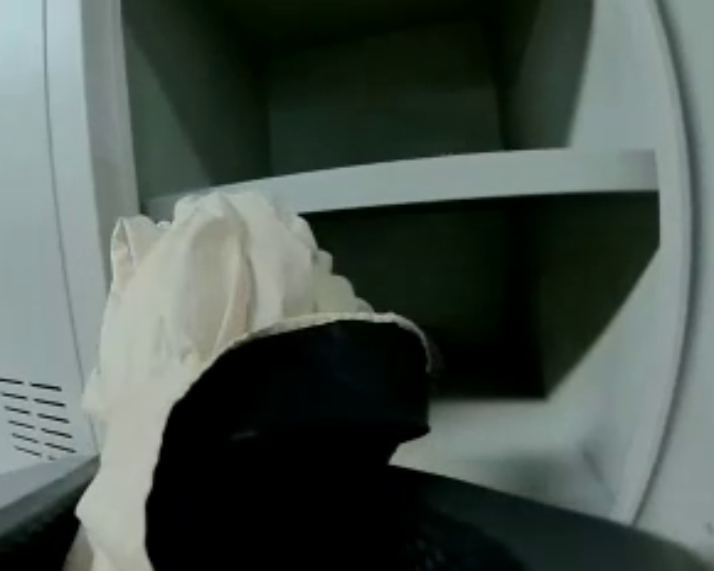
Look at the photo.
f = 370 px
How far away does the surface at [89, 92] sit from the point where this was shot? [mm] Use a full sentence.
The range from the camera to the surface at [89, 92] is 134 millimetres.
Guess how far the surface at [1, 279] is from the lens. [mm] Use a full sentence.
The surface at [1, 279] has a depth from the camera of 153 millimetres.
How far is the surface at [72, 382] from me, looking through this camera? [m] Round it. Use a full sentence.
Measured from the camera, the surface at [72, 382] is 0.17 metres away.
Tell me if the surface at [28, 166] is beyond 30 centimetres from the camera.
no
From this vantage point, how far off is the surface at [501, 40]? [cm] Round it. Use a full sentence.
The distance from the camera to the surface at [501, 40] is 39 centimetres.
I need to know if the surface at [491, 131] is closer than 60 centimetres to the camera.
yes
